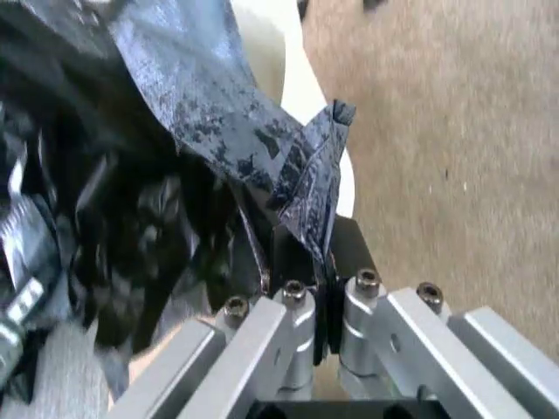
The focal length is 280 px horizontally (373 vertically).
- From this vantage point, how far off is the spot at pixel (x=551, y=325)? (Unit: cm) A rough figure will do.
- 30 cm.
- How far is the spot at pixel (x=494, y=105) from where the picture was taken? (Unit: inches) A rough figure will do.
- 14 in.
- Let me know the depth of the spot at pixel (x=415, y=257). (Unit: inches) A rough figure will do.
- 15 in.
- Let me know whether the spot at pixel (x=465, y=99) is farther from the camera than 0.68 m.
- No.
